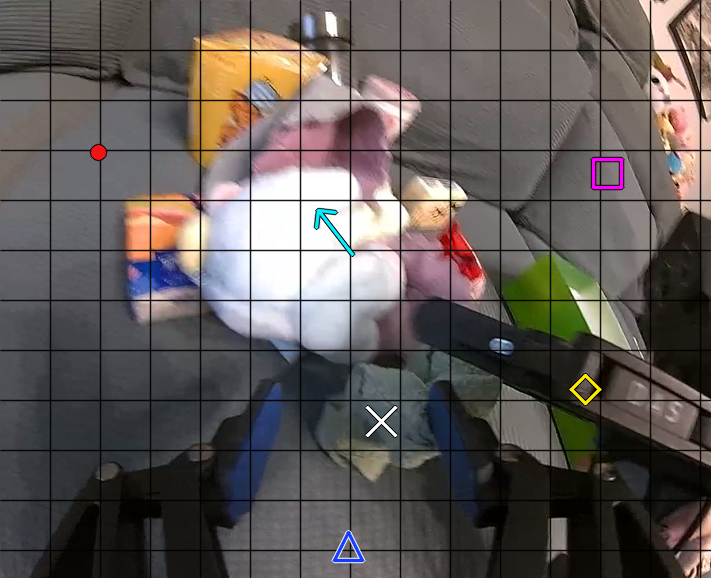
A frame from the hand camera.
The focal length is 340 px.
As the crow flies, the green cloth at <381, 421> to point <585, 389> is 8.3 centimeters.
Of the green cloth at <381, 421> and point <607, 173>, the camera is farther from point <607, 173>.
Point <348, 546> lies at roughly 13.0 centimeters from the camera.
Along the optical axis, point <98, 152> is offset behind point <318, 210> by 7.3 centimeters.
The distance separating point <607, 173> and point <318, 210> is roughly 71.3 centimeters.
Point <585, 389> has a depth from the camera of 6.9 centimeters.
